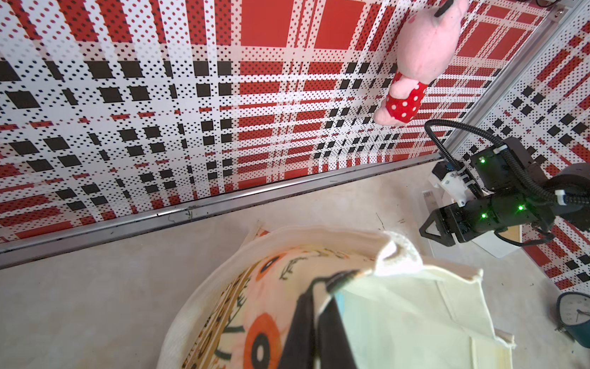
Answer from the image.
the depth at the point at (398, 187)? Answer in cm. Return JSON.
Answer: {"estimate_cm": 64.5}
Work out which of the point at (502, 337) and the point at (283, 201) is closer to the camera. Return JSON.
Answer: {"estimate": "point at (502, 337)"}
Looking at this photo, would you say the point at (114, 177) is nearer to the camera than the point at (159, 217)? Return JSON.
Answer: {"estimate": true}
